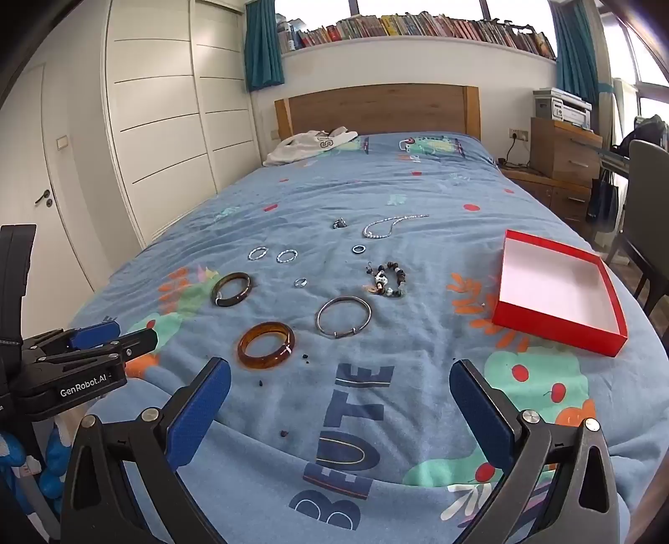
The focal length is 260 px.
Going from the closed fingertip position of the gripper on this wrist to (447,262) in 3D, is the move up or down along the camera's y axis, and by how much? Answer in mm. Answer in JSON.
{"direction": "up", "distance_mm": 73}

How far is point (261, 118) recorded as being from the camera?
182.6cm

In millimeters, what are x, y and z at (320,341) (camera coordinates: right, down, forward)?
(-24, 66, 301)

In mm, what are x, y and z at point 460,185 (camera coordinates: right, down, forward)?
(403, -335, 751)

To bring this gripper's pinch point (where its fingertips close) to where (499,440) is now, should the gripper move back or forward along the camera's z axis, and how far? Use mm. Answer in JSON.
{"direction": "back", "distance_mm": 69}

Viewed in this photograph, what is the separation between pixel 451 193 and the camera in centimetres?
68.6

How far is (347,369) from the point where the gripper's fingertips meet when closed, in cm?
14.7

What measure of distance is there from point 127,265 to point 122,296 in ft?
0.82

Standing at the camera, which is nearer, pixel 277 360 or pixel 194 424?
pixel 194 424

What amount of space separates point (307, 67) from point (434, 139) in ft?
3.92

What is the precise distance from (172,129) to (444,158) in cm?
155.4

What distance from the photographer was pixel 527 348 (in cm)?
23.6

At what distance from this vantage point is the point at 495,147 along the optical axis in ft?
4.93

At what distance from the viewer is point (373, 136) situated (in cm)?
145.2

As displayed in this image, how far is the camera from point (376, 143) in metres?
1.38

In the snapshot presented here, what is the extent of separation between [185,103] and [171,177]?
514mm

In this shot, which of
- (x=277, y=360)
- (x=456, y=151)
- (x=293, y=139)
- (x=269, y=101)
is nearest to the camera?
(x=277, y=360)

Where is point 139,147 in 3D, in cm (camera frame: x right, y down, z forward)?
(-103.6, -71.5, 88.2)

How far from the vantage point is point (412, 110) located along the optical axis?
1.49 m

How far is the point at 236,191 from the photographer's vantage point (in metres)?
1.03

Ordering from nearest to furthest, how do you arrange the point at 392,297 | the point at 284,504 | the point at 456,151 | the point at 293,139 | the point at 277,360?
1. the point at 284,504
2. the point at 277,360
3. the point at 392,297
4. the point at 456,151
5. the point at 293,139

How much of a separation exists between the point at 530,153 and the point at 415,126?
0.97m

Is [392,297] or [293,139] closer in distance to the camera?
[392,297]

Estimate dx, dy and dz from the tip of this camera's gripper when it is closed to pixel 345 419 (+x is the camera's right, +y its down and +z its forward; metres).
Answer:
(0.003, 0.092, 0.095)

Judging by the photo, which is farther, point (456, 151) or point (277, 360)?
point (456, 151)

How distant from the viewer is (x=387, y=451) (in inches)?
7.62

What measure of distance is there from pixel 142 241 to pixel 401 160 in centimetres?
136.2
